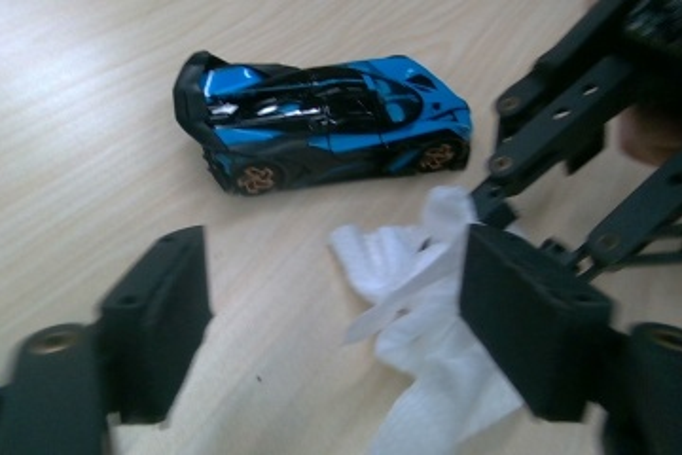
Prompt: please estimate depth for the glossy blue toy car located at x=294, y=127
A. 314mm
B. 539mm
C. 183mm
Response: C. 183mm

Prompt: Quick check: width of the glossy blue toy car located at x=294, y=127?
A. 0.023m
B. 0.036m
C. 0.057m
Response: C. 0.057m

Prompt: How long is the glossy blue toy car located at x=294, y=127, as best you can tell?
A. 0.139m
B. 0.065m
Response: A. 0.139m

